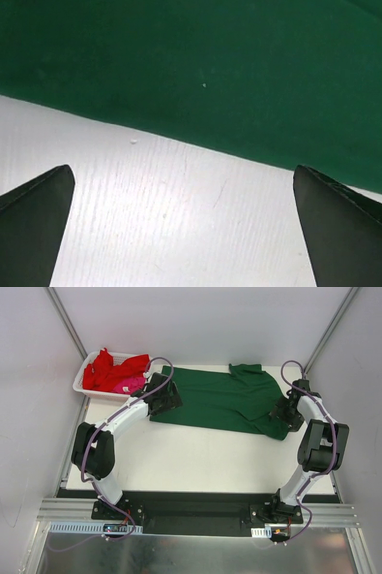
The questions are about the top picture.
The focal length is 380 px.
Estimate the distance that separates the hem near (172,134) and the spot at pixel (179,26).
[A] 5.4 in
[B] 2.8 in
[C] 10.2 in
[B] 2.8 in
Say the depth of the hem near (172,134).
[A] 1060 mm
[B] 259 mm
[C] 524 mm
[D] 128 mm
[B] 259 mm
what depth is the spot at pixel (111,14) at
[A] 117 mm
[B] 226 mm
[B] 226 mm
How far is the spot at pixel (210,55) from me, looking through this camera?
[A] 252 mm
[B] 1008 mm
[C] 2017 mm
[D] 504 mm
[A] 252 mm
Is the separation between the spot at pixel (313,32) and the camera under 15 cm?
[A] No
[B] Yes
[A] No
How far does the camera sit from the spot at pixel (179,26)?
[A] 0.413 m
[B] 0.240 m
[B] 0.240 m
